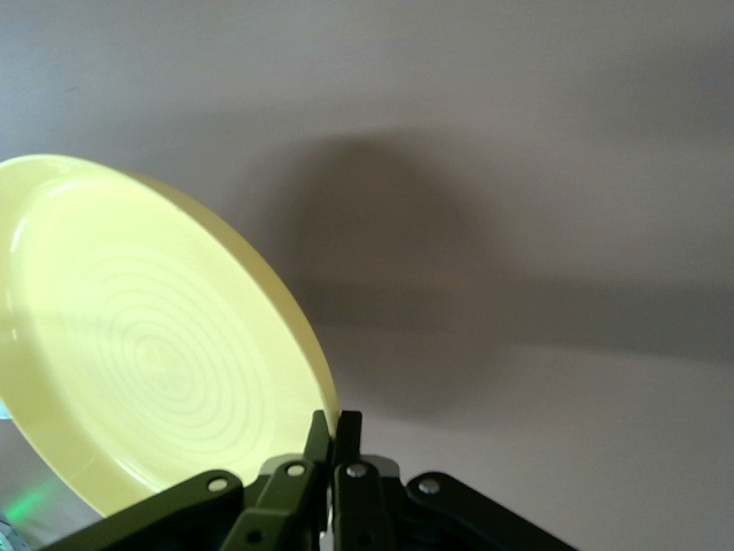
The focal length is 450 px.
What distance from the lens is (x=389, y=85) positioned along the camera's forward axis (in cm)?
20.9

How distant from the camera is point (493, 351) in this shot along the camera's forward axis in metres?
0.253

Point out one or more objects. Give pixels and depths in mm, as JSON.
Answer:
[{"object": "yellow plate", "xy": [149, 344], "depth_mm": 196}, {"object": "brown table", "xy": [551, 171], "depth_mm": 198}]

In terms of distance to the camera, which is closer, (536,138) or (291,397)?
(291,397)

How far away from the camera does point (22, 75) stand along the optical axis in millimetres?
296

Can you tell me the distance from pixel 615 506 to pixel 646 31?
0.260 m

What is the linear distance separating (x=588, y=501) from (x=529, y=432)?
2.44 inches

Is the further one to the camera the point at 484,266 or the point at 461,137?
the point at 484,266

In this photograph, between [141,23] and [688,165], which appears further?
[141,23]

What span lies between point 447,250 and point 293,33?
0.133m

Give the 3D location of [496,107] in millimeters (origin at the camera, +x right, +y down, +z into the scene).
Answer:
(56, -75, 195)

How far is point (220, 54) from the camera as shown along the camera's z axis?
23.5cm

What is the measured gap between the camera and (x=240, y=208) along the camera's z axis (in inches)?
10.87

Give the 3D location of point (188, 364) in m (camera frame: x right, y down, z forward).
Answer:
(-0.078, 0.038, 0.191)

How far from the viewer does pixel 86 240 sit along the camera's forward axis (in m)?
0.180

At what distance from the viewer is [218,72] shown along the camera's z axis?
240mm

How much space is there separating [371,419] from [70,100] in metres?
0.296

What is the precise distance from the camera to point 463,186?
21.6 cm
